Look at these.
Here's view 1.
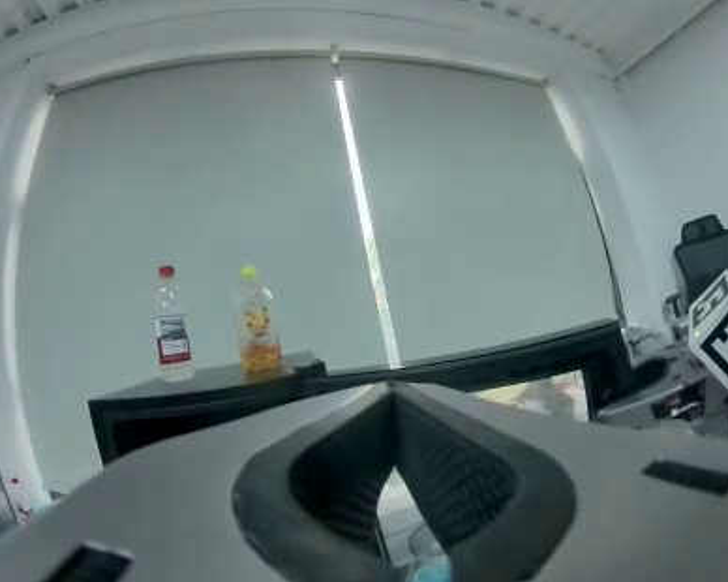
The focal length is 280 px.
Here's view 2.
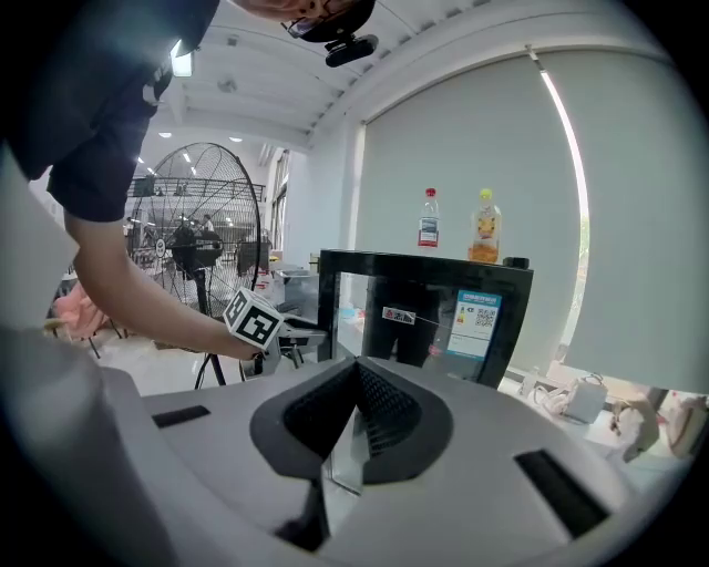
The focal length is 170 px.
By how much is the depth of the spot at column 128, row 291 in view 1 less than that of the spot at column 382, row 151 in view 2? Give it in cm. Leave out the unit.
37.9

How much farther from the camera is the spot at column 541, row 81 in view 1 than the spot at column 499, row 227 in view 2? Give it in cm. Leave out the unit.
129.4

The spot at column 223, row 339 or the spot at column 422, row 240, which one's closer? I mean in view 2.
spot at column 223, row 339

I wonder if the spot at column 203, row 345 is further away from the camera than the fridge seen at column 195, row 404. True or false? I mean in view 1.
True.

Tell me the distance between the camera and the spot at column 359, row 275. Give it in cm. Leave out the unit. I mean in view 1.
122.0

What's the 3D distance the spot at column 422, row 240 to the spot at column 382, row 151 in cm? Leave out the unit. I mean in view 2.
142.5

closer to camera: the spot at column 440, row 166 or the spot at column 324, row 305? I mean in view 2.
spot at column 324, row 305

